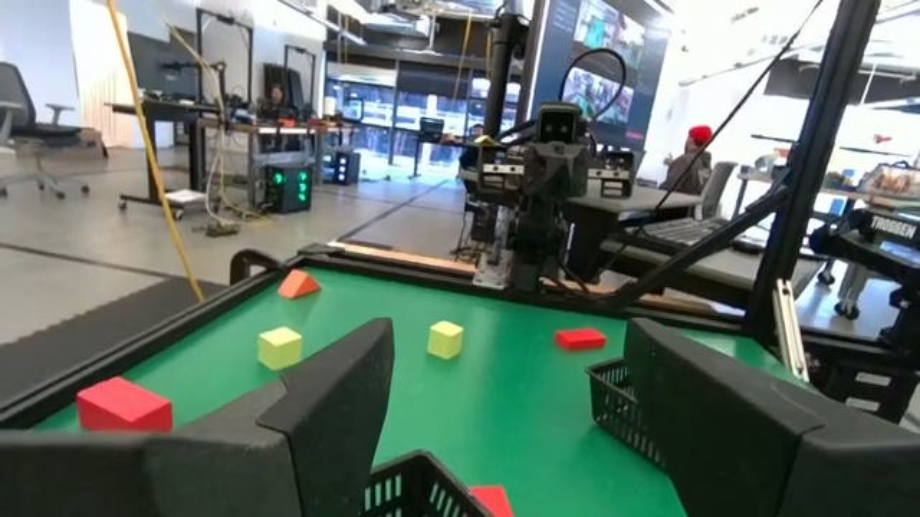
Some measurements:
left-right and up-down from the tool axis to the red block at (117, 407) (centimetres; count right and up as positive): (-26.3, -15.7)
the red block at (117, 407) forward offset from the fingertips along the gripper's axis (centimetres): 18.1
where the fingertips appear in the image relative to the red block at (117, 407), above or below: above
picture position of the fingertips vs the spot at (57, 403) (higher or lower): higher
